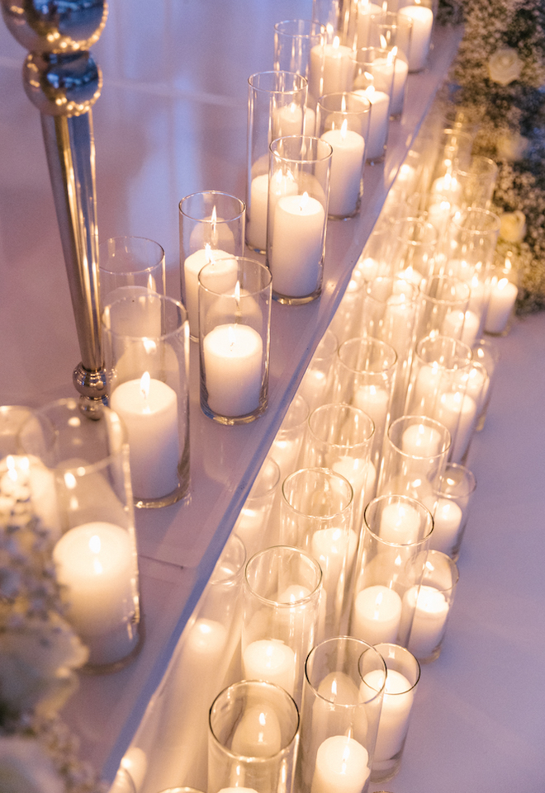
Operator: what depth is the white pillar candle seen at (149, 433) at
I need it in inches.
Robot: 46.5 inches
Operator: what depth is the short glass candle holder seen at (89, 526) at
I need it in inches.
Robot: 40.0 inches
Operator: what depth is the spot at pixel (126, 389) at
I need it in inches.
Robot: 47.1 inches
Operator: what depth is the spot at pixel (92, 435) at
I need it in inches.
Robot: 41.3 inches
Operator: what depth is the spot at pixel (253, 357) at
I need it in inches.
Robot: 52.1 inches
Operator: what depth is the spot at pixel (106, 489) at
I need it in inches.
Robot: 39.2 inches
